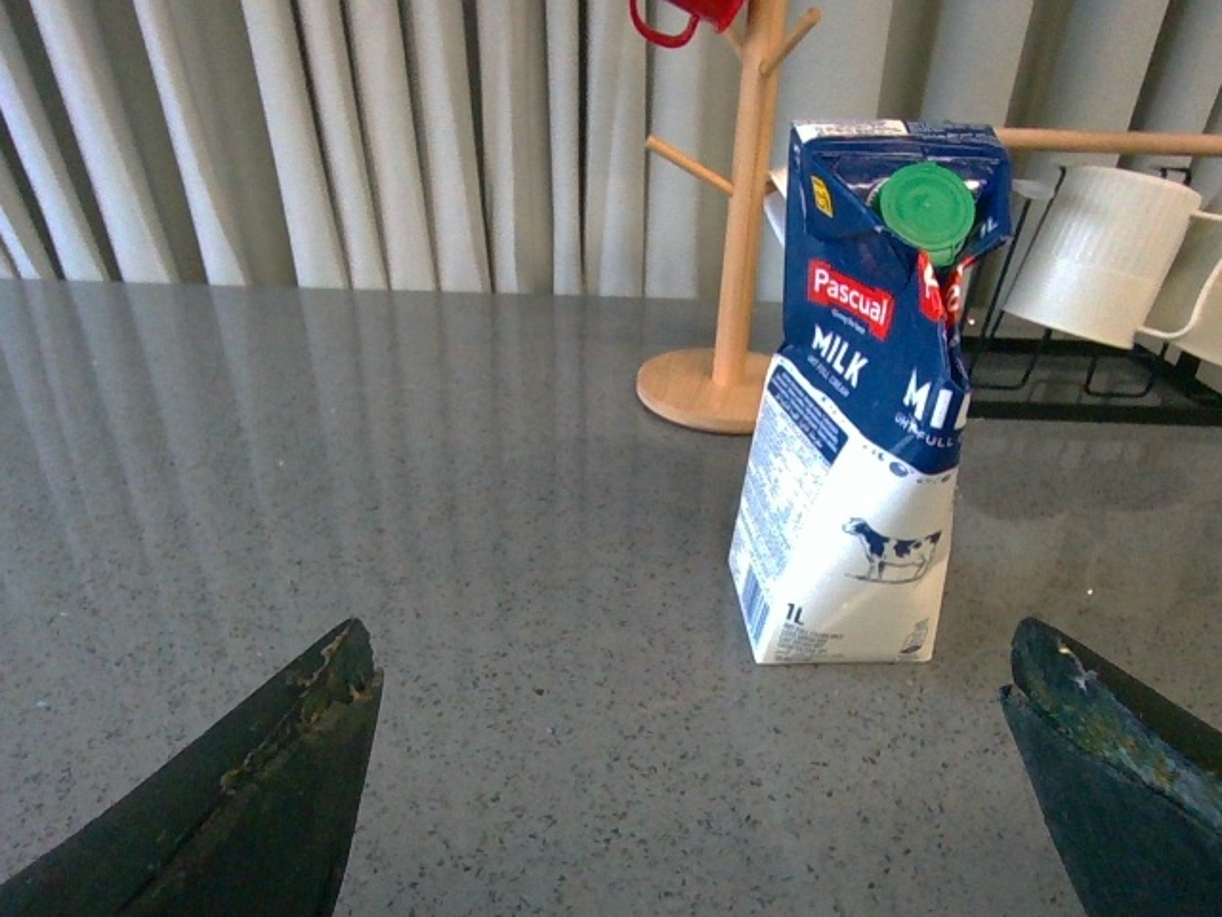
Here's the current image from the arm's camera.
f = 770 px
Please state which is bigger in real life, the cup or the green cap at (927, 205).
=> The cup
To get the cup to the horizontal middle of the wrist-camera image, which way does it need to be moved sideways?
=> Left
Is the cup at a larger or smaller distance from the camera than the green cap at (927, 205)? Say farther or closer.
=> Farther
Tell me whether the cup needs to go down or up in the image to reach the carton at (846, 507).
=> Down
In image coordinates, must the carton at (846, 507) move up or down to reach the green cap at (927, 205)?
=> Up
